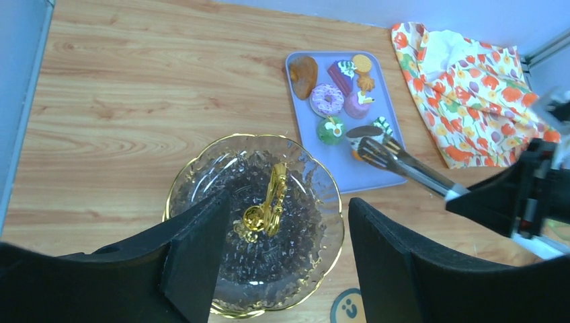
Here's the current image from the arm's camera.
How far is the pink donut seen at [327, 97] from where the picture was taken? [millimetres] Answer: 575 mm
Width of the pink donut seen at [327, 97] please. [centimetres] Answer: 6.7 cm
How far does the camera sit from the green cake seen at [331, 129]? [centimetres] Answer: 54.3 cm
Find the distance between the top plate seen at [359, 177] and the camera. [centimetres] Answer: 56.7 cm
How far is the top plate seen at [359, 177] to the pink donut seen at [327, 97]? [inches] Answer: 6.7 in
